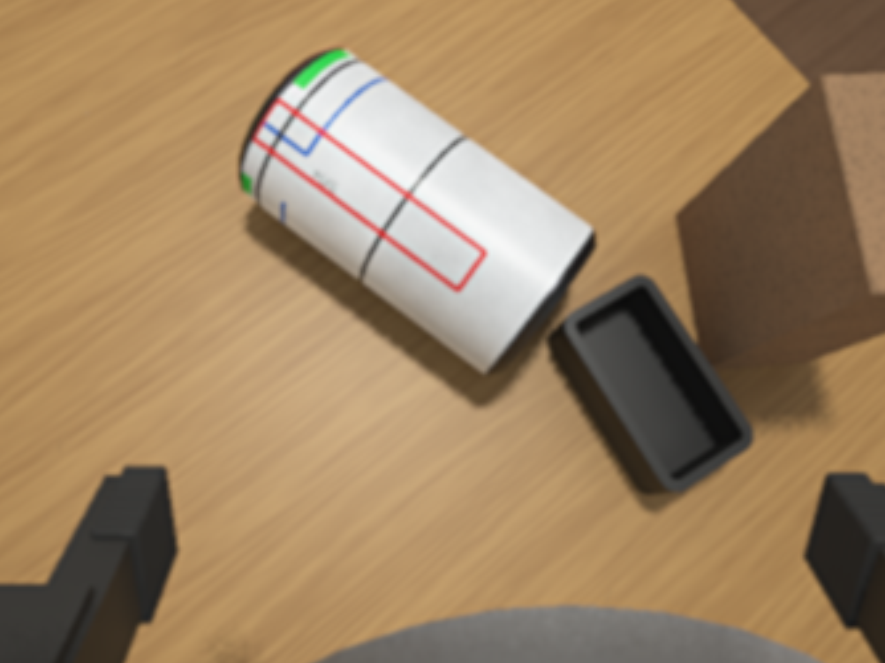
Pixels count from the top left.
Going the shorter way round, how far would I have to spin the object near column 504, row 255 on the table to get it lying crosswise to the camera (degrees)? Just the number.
36
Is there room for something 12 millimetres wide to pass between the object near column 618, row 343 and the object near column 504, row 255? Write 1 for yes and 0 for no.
0
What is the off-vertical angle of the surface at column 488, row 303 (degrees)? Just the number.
52
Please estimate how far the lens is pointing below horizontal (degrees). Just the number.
75
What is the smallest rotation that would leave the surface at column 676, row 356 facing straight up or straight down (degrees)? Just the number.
87
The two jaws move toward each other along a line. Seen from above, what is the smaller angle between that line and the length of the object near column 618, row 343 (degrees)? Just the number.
59
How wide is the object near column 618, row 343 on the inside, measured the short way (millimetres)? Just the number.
33
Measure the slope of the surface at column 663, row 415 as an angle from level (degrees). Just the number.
0
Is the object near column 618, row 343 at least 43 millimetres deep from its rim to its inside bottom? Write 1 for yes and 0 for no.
0
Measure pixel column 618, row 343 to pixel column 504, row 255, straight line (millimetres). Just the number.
85
